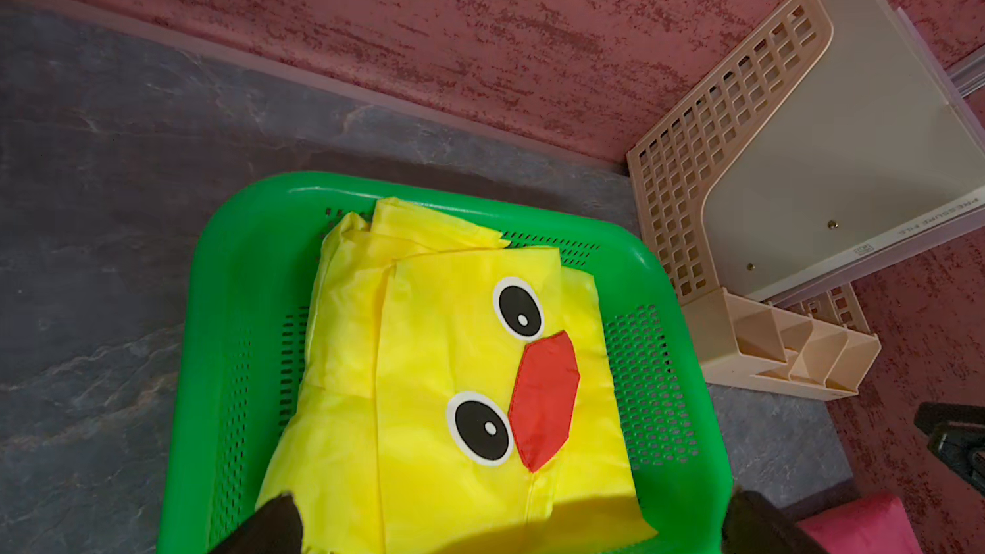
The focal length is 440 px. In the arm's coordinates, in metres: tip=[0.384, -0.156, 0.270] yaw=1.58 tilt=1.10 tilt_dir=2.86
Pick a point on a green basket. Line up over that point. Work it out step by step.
Green basket: pixel (256, 255)
Going straight down, the gripper lands at: (324, 542)
Error right in the image ≈ -0.076 m
Error up in the image ≈ 0.141 m
Image right, in the arm's axes = (cos(yaw), sin(yaw)) = (cos(1.58), sin(1.58)) = (-0.009, 1.000)
Image up, in the arm's axes = (-sin(yaw), cos(yaw)) = (-1.000, -0.009)
Move = error right × image right + error up × image up = -0.076 × (-0.009, 1.000) + 0.141 × (-1.000, -0.009) = (-0.140, -0.077) m
Target = tip + move = (0.384, -0.156) + (-0.140, -0.077) = (0.244, -0.233) m
Distance to move = √((-0.140)² + (-0.077)²) = 0.160 m
Lined up already (within 0.02 m)? 0.160 ≥ 0.02, so no
